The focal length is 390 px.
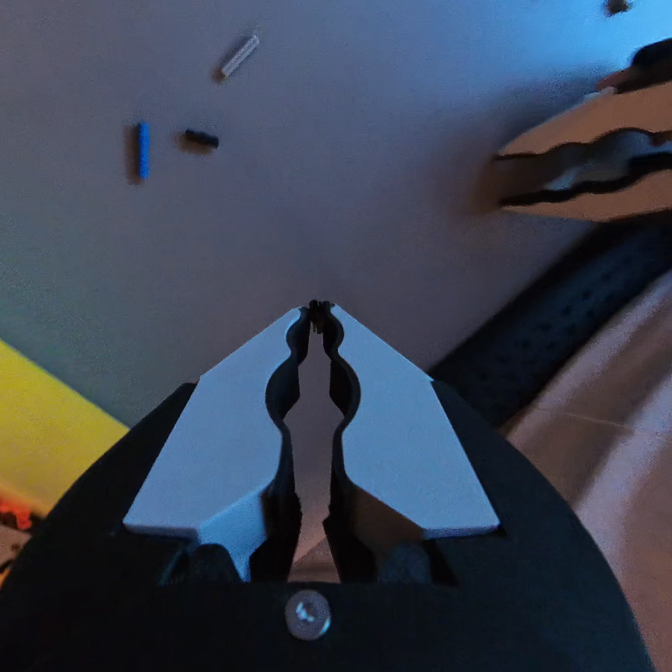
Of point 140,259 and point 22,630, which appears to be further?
point 140,259

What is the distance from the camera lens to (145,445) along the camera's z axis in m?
0.077

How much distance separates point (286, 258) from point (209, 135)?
0.254ft

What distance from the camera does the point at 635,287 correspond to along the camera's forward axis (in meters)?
0.352

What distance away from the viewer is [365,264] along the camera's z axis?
265 millimetres

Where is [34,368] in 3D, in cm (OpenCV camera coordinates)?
(-16.2, 1.7, 20.0)

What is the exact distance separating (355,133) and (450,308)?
5.80 inches

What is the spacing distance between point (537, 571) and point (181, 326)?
21.7 centimetres

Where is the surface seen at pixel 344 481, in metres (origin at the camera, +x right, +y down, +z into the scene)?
(0.002, 0.027, 0.071)

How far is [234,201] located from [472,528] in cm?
20.2

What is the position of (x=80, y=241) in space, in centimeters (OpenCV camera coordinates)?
(-13.1, -4.8, 19.4)

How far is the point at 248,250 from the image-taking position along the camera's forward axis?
230 millimetres

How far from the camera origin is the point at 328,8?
0.654 ft

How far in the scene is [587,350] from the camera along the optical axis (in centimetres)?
34.0

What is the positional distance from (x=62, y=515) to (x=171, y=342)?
17.9 cm

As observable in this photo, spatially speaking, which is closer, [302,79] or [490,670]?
[490,670]

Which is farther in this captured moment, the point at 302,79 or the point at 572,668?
the point at 302,79

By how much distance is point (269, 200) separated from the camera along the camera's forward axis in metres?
0.224

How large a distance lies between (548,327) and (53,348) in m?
0.353

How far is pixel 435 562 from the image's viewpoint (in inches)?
2.37

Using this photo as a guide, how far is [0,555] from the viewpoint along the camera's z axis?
0.736ft
